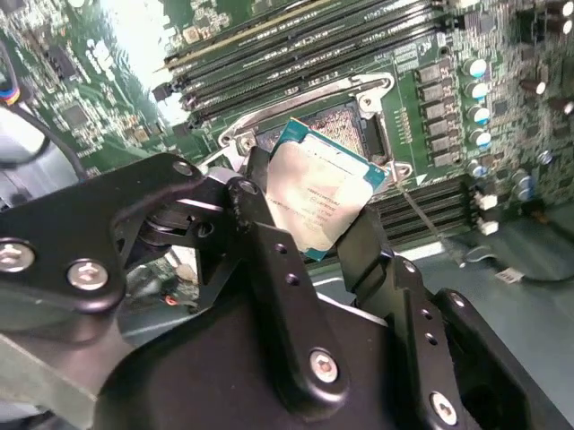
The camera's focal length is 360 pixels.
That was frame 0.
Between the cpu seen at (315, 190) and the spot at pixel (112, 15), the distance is 13.6 cm.
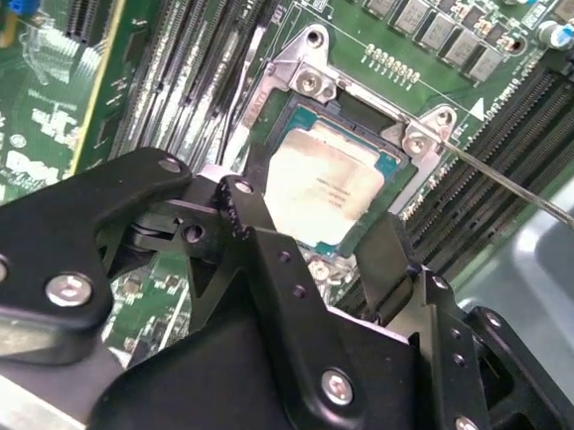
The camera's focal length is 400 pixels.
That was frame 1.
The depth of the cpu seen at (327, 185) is 15.4 cm.
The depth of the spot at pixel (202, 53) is 13.6 cm.
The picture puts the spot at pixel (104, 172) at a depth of 9.2 cm.
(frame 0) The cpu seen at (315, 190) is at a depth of 14.6 cm.
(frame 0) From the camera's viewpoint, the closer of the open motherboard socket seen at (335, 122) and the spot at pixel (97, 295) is the spot at pixel (97, 295).
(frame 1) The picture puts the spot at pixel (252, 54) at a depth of 13.6 cm.
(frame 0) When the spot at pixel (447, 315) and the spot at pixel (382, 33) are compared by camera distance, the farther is the spot at pixel (382, 33).
